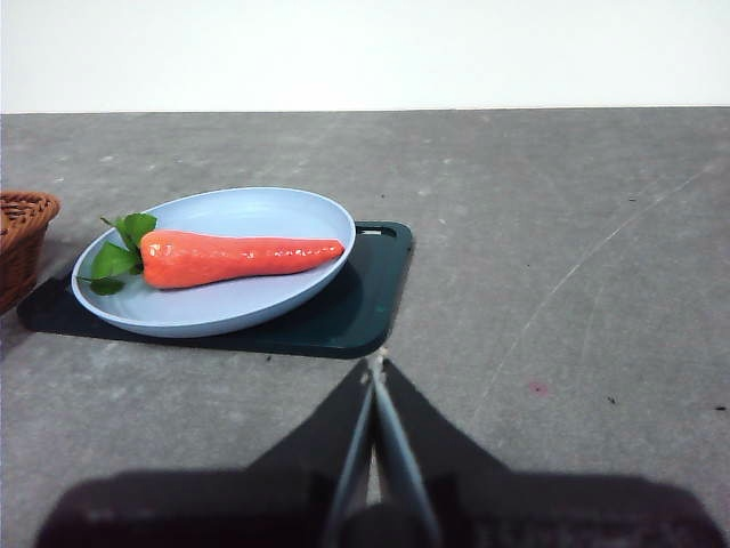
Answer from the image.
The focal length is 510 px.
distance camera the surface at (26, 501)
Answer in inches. Estimated at 9.6 inches.
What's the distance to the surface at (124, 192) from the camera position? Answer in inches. I'd say 21.9 inches.
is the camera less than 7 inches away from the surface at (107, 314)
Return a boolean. false
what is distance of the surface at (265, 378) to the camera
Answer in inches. That's 12.0 inches.
